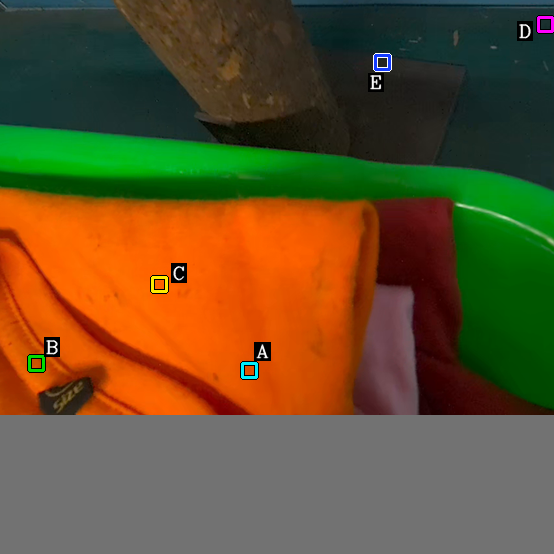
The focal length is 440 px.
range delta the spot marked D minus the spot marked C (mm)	101
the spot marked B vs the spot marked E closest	spot marked B
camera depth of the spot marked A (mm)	116
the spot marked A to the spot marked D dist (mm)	237
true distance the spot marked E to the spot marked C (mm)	190
